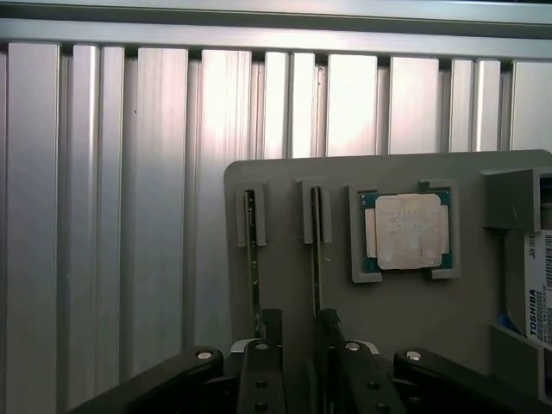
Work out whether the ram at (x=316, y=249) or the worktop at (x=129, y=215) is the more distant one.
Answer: The worktop.
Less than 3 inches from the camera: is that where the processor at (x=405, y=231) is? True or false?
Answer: False.
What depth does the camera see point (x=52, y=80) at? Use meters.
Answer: Roughly 0.212 meters.
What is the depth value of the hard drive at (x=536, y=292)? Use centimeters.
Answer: Roughly 17.8 centimeters.
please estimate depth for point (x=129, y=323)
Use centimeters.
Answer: Roughly 21.5 centimeters.
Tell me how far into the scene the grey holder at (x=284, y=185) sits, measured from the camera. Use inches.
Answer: Roughly 8.2 inches.
